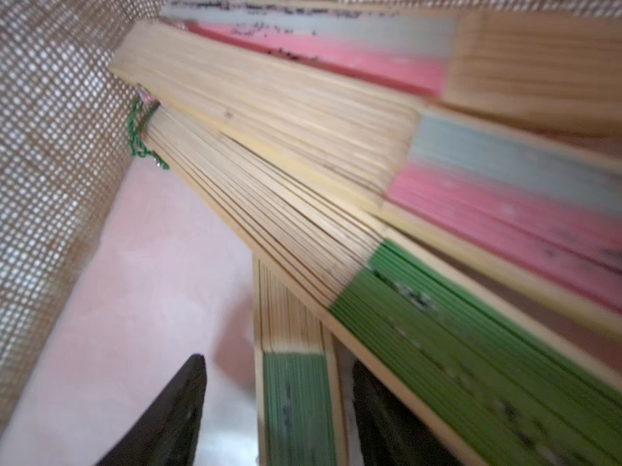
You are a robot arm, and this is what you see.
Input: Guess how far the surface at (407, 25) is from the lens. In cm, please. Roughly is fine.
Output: 8
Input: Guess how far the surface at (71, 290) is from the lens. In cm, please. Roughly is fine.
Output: 10
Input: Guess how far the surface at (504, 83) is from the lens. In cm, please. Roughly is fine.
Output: 7
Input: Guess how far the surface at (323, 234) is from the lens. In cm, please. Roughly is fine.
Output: 8
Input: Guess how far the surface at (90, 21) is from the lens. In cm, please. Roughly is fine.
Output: 9
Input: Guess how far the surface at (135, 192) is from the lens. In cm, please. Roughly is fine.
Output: 11
